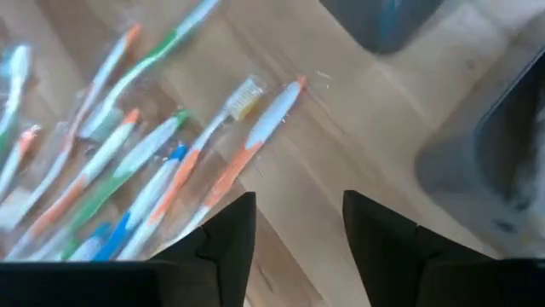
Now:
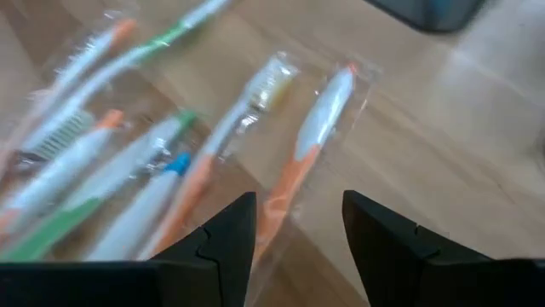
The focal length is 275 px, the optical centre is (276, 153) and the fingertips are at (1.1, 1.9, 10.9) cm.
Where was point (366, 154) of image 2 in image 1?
[296, 149]
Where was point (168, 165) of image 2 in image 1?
[172, 153]
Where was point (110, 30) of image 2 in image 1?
[123, 37]
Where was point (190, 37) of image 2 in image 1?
[184, 46]
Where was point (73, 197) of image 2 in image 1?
[118, 169]
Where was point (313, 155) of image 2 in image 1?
[257, 147]
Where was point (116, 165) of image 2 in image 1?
[140, 150]
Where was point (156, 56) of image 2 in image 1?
[160, 63]
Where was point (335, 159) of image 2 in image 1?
[275, 152]
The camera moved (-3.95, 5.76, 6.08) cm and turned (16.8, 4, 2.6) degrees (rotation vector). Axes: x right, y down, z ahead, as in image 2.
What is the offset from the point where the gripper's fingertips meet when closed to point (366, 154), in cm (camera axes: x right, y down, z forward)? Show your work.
In image 1: (296, 149)
Lens distortion: small
Without the rotation = (296, 149) rotated by (-16.8, -4, -2.6) degrees = (279, 231)
Shift in x = 279 - 366 = -87 px
Pixels from centre = 279 - 276 = 3 px
Depth = (focal length × move right - pixels from centre × move ahead) / shift = (275 × (-3.95) - 3 × 6.08) / (-87) = (-1086.25 - 18.24) / (-87) = -1104.49 / (-87) = 12.7 cm
Right of the camera = (x - centre x) × depth / focal length = (366 - 276) × 12.7 / 275 = 4.2 cm
Down from the camera = (y - centre y) × depth / focal length = (154 - 153) × 12.7 / 275 = 0.0 cm
Offset = (right, down, depth) - fingertips = (4.2, 0.0, 12.7) - (1.1, 1.9, 10.9) = (3.1, -1.9, 1.8) cm
If I closed now, would that point be between the fingertips? no
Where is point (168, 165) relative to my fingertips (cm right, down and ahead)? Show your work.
In image 1: (172, 153)
Lens distortion: small
Without the rotation = (172, 153) rotated by (-16.8, -4, -2.6) degrees = (146, 243)
Shift in y = 243 - 165 = 78 px
Pixels from centre = 243 - 153 = 90 px
Depth = (focal length × move down - pixels from centre × move ahead) / shift = (275 × 5.76 - 90 × 6.08) / 78 = (1584 - 547.2) / 78 = 1036.8 / 78 = 13.3 cm
Right of the camera = (x - centre x) × depth / focal length = (168 - 276) × 13.3 / 275 = -5.2 cm
Down from the camera = (y - centre y) × depth / focal length = (165 - 153) × 13.3 / 275 = 0.6 cm
Offset = (right, down, depth) - fingertips = (-5.2, 0.6, 13.3) - (1.1, 1.9, 10.9) = (-6.3, -1.3, 2.4) cm
If I closed now, would that point be between the fingertips? no
